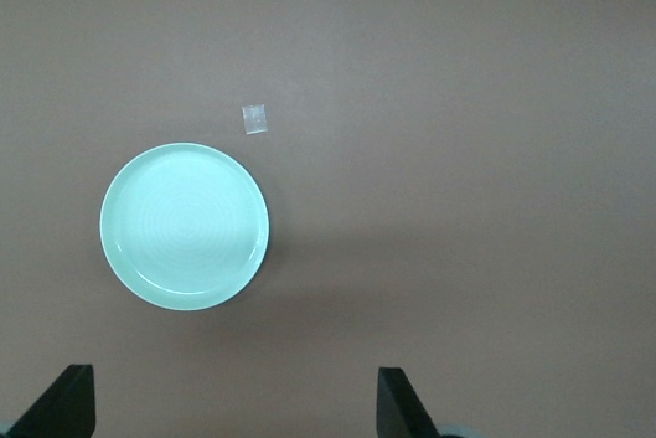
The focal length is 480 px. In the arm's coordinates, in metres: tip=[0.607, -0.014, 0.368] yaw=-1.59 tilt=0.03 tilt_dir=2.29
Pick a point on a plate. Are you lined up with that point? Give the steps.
Plate: pixel (182, 221)
Spot straight below the gripper: (266, 217)
Gap right in the image: about -0.093 m
Gap up in the image: about -0.004 m
Image right, in the arm's axes = (cos(yaw), sin(yaw)) = (cos(-1.59), sin(-1.59)) = (-0.019, -1.000)
Image up, in the arm's axes = (-sin(yaw), cos(yaw)) = (1.000, -0.019)
Move = gap right * image right + gap up * image up = -0.093 * (-0.019, -1.000) + (-0.004) * (1.000, -0.019) = (-0.002, 0.093) m
New position = tip + move = (0.607, -0.014) + (-0.002, 0.093) = (0.605, 0.079) m
Distance to move = sqrt((-0.002)^2 + 0.093^2) = 0.093 m
Lined up (within 0.02 m)? 0.093 >= 0.02, so no
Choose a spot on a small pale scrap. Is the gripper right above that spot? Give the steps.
Small pale scrap: pixel (254, 116)
Spot straight below the gripper: (266, 217)
Gap right in the image: about -0.011 m
Gap up in the image: about 0.110 m
Image right, in the arm's axes = (cos(yaw), sin(yaw)) = (cos(-1.59), sin(-1.59)) = (-0.019, -1.000)
Image up, in the arm's axes = (-sin(yaw), cos(yaw)) = (1.000, -0.019)
Move = gap right * image right + gap up * image up = -0.011 * (-0.019, -1.000) + 0.110 * (1.000, -0.019) = (0.110, 0.009) m
New position = tip + move = (0.607, -0.014) + (0.110, 0.009) = (0.717, -0.005) m
Distance to move = sqrt(0.110^2 + 0.009^2) = 0.110 m
Lined up (within 0.02 m)? 0.110 >= 0.02, so no
